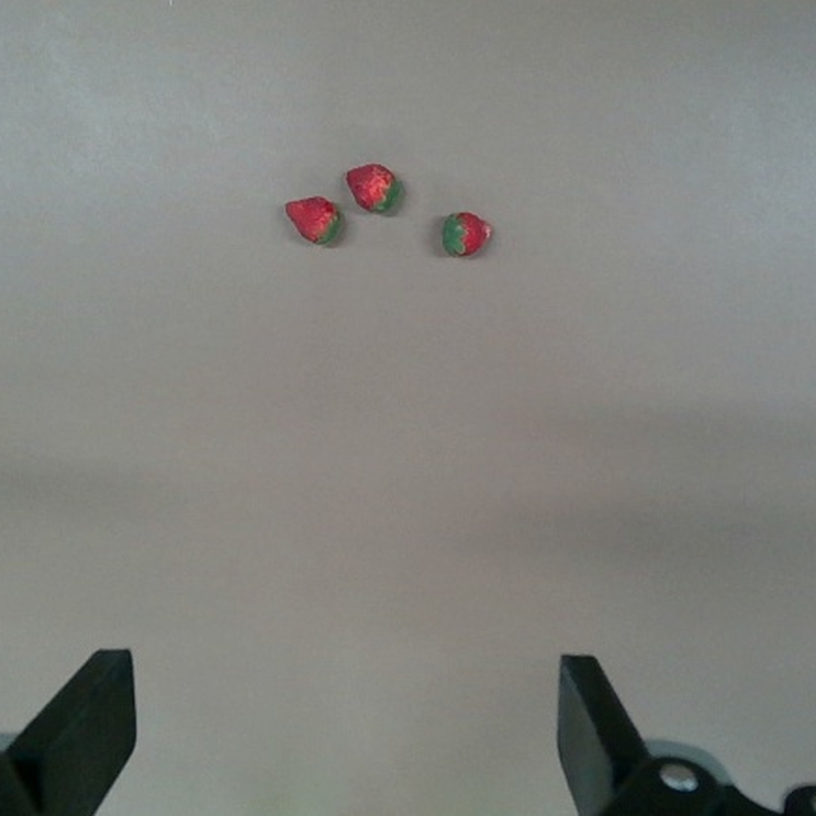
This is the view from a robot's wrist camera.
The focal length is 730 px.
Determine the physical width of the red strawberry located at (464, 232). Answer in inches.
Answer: 1.3 in.
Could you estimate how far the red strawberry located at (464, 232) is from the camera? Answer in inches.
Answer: 20.1 in.
